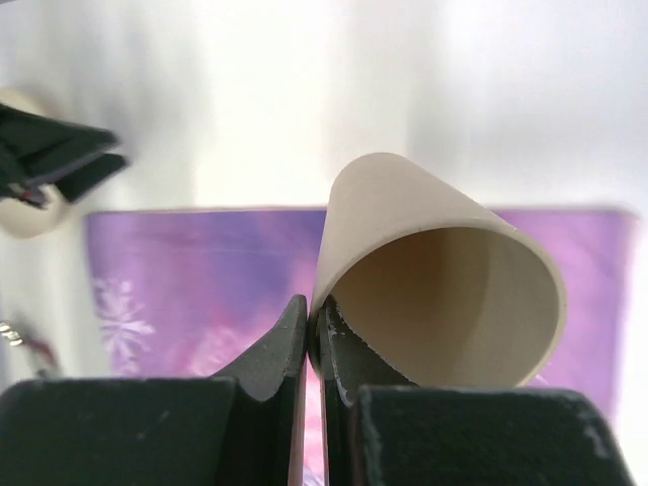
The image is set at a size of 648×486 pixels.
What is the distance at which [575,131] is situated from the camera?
0.902ft

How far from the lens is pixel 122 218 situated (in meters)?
0.480

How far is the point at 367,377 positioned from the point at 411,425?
0.150ft

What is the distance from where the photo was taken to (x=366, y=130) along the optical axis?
13.30 inches

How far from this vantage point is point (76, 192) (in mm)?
427

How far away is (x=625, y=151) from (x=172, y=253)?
0.428 meters

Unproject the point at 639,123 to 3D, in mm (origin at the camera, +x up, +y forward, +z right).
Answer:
(82, 260, 209)

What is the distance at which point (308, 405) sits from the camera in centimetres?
8.5

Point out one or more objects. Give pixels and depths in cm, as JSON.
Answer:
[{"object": "placemat", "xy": [203, 273], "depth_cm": 43.9}, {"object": "cup", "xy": [435, 263], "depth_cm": 21.7}]

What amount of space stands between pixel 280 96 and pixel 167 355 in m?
0.335

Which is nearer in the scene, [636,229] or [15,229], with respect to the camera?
[636,229]

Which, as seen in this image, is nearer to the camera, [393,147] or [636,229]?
[636,229]

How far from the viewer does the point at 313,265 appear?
37.7 cm

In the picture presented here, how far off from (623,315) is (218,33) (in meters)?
0.421

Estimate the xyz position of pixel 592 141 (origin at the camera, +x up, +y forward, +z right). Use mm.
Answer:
(73, 272, 186)

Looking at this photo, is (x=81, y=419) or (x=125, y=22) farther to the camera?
(x=125, y=22)

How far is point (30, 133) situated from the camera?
327 millimetres

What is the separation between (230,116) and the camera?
39.4cm
